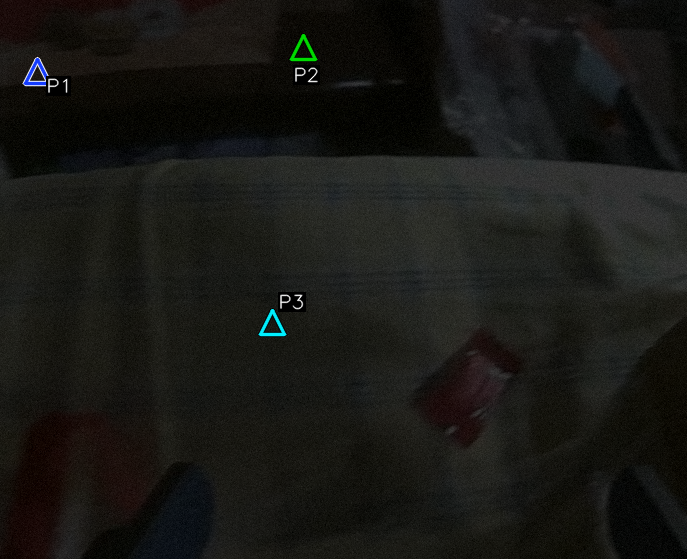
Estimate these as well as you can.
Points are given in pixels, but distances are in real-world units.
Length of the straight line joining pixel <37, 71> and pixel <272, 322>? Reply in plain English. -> I get 439 millimetres.
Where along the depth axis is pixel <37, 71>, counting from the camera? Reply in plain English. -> Estimated at 489 millimetres.
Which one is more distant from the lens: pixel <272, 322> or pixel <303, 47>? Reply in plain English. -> Pixel <303, 47> sits farther back.
